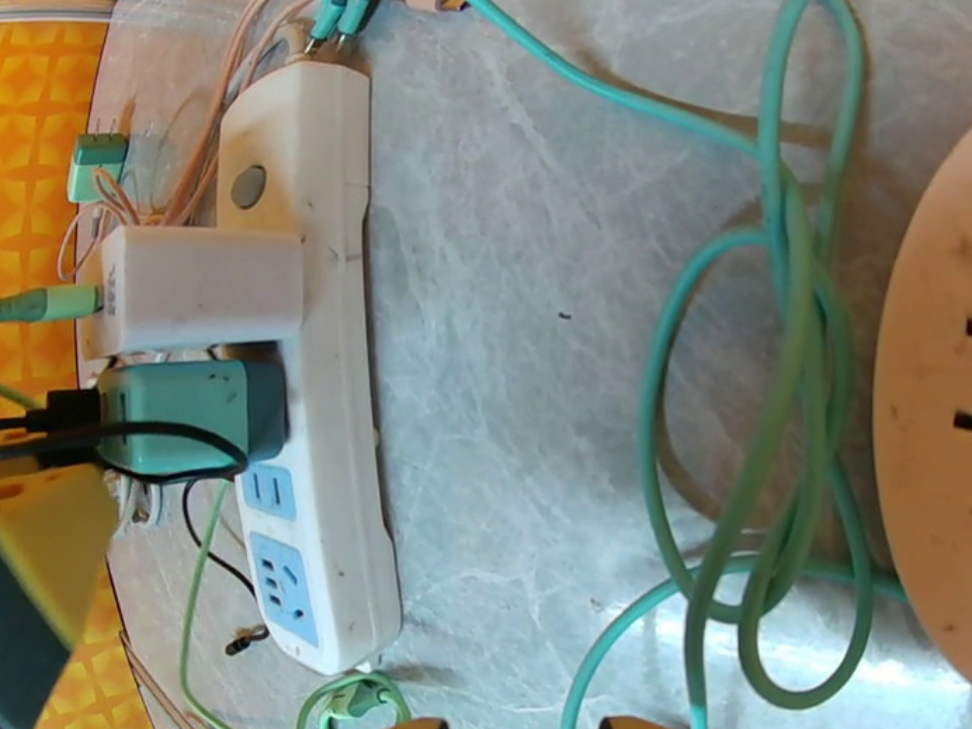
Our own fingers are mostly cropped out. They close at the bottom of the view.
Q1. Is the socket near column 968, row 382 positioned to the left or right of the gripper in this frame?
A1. It's right for the socket near column 968, row 382.

